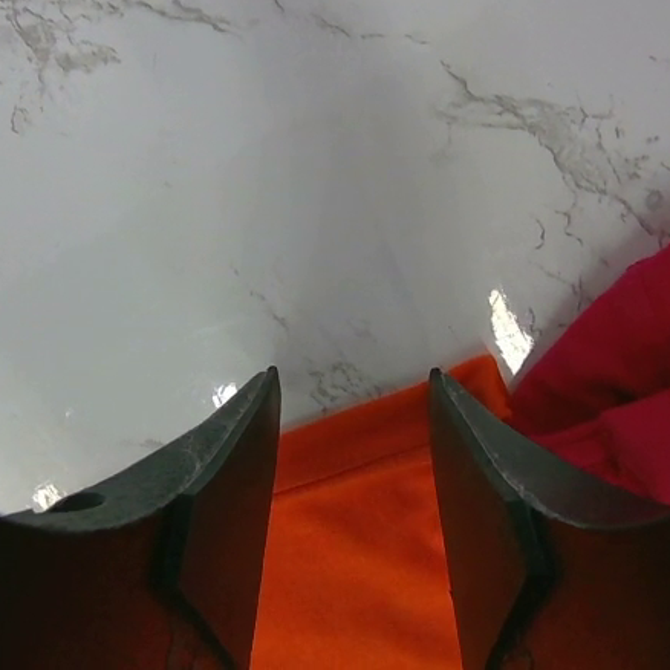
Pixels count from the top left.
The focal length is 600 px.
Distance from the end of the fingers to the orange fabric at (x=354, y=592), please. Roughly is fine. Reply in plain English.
From the end effector fingertips to the orange fabric it is 6 cm.

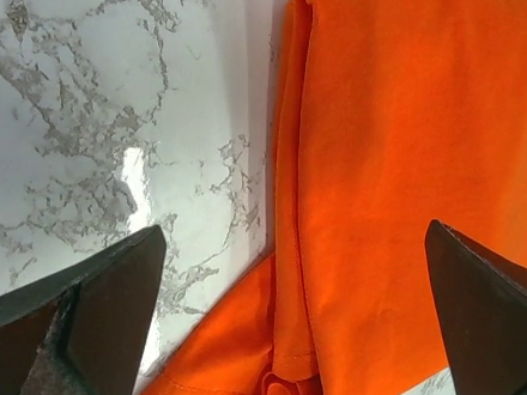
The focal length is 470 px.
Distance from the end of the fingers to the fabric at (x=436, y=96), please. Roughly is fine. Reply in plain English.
From the end effector fingertips to the fabric at (x=436, y=96) it is 8 cm.

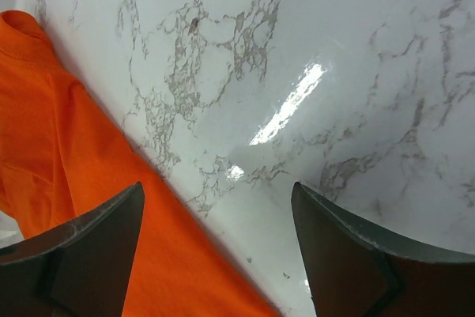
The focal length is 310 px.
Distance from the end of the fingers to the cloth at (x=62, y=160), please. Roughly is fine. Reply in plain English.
From the end effector fingertips to the cloth it is 14 cm.

